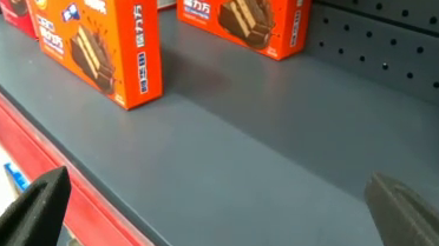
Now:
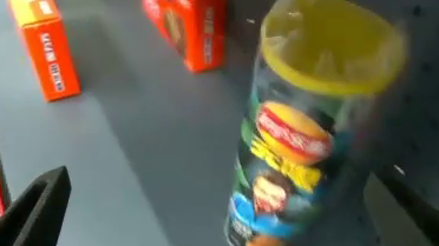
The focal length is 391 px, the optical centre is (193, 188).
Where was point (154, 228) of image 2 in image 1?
hidden
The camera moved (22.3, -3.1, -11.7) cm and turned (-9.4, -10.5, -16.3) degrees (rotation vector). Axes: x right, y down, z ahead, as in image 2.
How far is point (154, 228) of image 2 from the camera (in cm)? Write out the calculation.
In image 1: hidden, so can't triangulate
Estimated depth ≈ 36.4 cm
